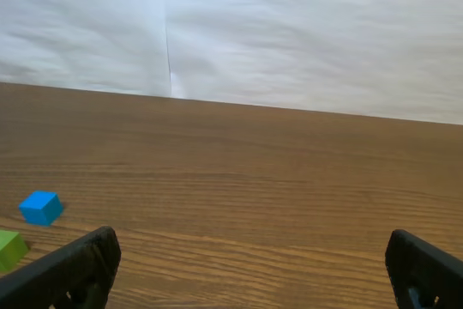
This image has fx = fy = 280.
In standard image coordinates, is the x value of the green cube located at x=3, y=249 less than half the image width? Answer: yes
Would the green cube located at x=3, y=249 appear on the left or right if this photo were shown unmirrored? Answer: left
